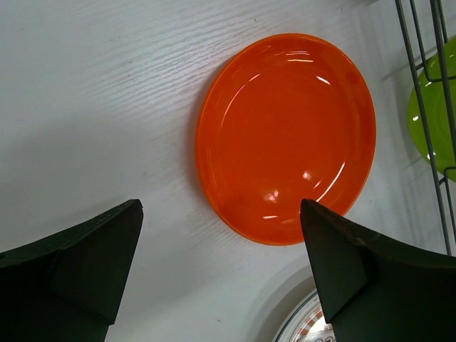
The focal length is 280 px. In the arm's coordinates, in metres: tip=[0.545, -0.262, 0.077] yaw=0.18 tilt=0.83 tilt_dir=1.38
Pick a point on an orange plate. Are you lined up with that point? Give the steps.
Orange plate: pixel (286, 133)
Where the gripper would land if lowered straight down: (196, 190)
Error right in the image ≈ 0.068 m
Error up in the image ≈ 0.038 m
Image right, in the arm's axes = (cos(yaw), sin(yaw)) = (cos(0.18), sin(0.18)) = (0.984, 0.179)
Image up, in the arm's axes = (-sin(yaw), cos(yaw)) = (-0.179, 0.984)
Move = error right · image right + error up · image up = 0.068 · (0.984, 0.179) + 0.038 · (-0.179, 0.984) = (0.060, 0.050) m
Target = tip + move = (0.545, -0.262) + (0.060, 0.050) = (0.605, -0.212) m
Distance to move = √(0.060² + 0.050²) = 0.078 m
Lined up (within 0.02 m)? 0.078 ≥ 0.02, so no
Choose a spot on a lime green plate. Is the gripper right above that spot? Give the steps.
Lime green plate: pixel (432, 90)
Where the gripper would land if lowered straight down: (196, 190)
Error right in the image ≈ 0.192 m
Error up in the image ≈ 0.074 m
Image right, in the arm's axes = (cos(yaw), sin(yaw)) = (cos(0.18), sin(0.18)) = (0.984, 0.179)
Image up, in the arm's axes = (-sin(yaw), cos(yaw)) = (-0.179, 0.984)
Move = error right · image right + error up · image up = 0.192 · (0.984, 0.179) + 0.074 · (-0.179, 0.984) = (0.176, 0.107) m
Target = tip + move = (0.545, -0.262) + (0.176, 0.107) = (0.721, -0.155) m
Distance to move = √(0.176² + 0.107²) = 0.206 m
Lined up (within 0.02 m)? 0.206 ≥ 0.02, so no
